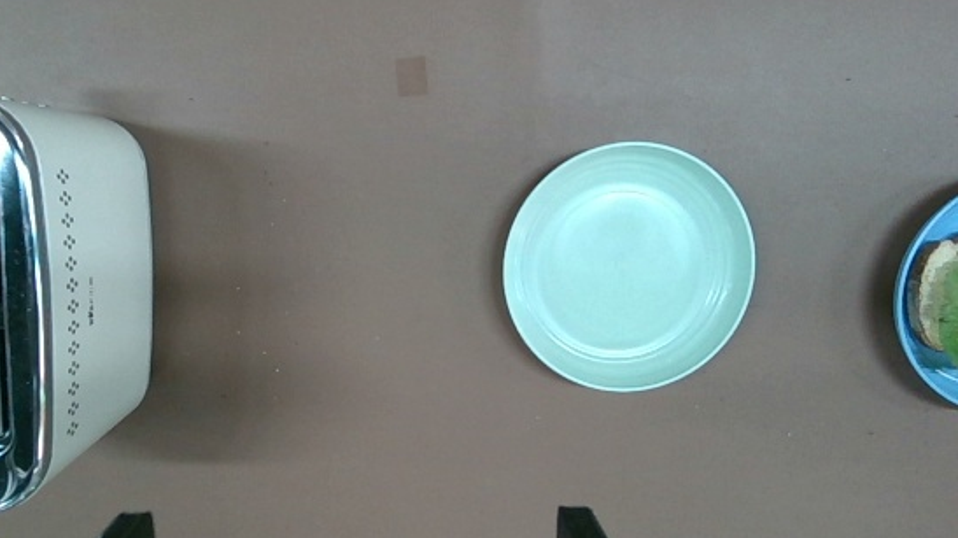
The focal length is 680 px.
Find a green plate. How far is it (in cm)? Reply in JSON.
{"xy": [629, 265], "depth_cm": 55.0}
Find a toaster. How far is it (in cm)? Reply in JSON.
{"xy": [9, 207], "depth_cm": 37.1}
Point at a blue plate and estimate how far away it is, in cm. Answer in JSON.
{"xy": [932, 365], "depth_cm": 55.0}
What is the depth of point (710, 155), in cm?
54.3
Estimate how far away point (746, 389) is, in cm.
56.9
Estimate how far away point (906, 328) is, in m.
0.547
